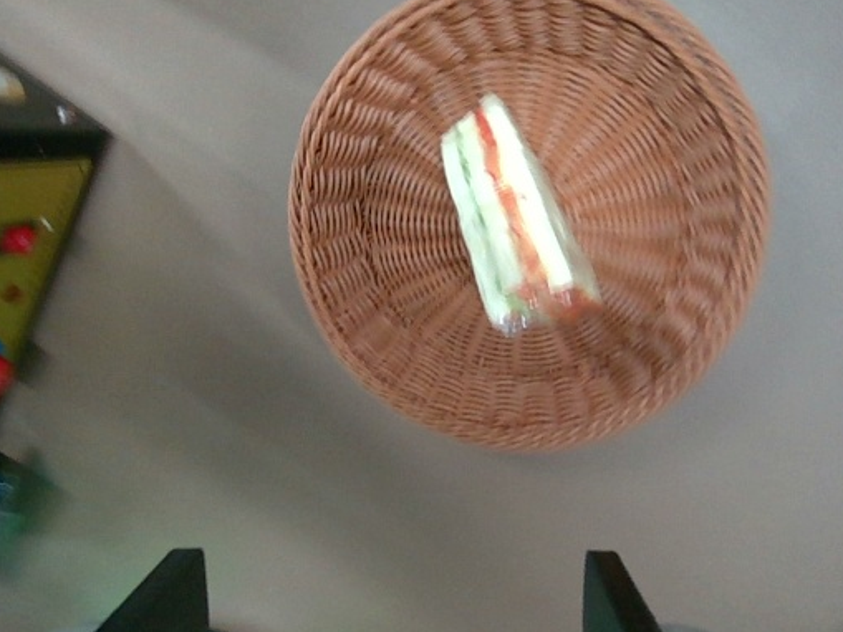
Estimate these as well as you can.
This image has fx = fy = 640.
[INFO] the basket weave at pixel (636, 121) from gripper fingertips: 0.337 meters
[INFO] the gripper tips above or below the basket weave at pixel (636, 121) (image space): below
